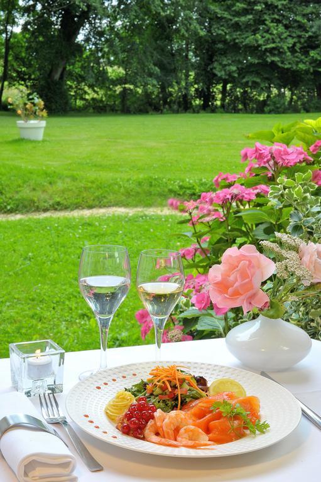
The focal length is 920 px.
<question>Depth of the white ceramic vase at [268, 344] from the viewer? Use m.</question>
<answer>About 1.42 metres.</answer>
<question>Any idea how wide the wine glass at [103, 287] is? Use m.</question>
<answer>About 0.07 metres.</answer>
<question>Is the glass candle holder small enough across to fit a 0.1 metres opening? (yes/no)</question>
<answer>Yes.</answer>
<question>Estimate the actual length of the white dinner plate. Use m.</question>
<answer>About 0.32 metres.</answer>
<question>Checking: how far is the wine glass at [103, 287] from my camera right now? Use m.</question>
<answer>About 1.33 metres.</answer>
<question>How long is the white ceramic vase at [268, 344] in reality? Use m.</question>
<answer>About 0.13 metres.</answer>
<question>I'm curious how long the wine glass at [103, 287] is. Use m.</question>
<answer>About 0.18 metres.</answer>
